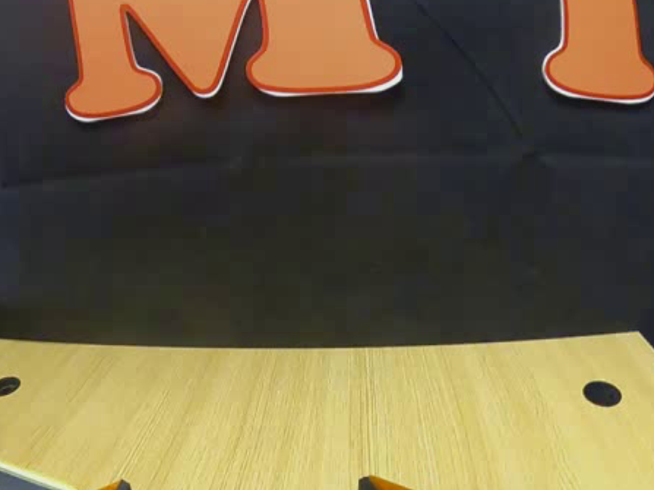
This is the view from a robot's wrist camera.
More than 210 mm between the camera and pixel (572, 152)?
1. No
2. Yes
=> 2
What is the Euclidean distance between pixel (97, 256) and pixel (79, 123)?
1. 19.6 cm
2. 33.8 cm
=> 1
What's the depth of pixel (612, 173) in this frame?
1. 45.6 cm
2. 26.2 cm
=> 1
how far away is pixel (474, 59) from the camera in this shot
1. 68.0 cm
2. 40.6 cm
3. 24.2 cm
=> 2
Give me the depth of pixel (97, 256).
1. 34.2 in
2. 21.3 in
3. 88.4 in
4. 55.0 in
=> 2
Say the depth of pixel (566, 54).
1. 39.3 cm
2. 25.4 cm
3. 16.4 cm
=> 1
